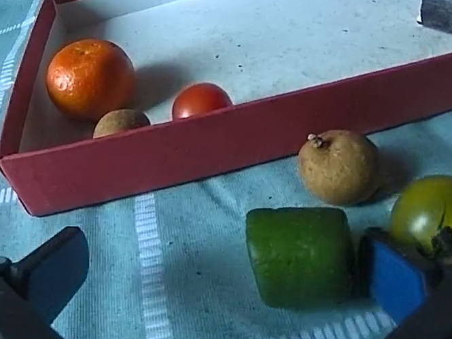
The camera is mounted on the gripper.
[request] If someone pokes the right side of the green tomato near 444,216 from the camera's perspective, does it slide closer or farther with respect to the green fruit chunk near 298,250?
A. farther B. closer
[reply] B
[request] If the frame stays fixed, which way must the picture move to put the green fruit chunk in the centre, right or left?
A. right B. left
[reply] B
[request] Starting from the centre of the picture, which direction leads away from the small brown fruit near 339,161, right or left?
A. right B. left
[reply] B
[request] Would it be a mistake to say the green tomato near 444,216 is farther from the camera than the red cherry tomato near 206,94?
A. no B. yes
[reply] B
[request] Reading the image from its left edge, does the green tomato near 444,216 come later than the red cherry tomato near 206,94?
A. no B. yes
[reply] B
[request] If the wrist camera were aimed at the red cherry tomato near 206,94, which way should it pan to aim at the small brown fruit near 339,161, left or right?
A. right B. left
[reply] A
